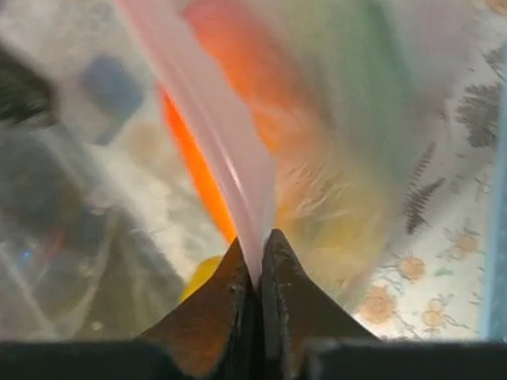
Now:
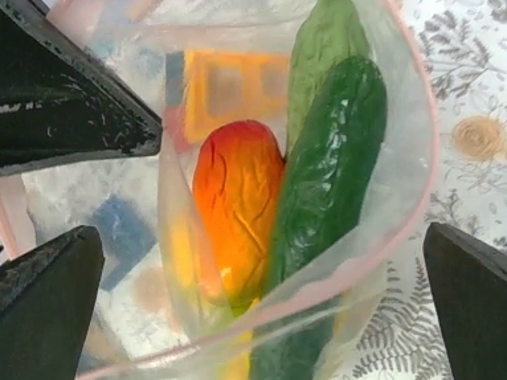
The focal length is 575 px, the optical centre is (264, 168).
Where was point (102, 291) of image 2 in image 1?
[97, 147]
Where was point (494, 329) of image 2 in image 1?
on the gripper
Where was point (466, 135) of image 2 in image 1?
out of view
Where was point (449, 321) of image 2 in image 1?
on the gripper
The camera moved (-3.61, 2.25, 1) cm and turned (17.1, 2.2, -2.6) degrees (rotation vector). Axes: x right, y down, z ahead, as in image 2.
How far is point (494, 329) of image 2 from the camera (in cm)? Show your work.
In image 1: it moves with the camera, so can't triangulate
Depth ≈ 10.6 cm
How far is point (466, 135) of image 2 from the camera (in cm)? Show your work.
In image 1: out of view, so can't triangulate
Depth ≈ 46.0 cm
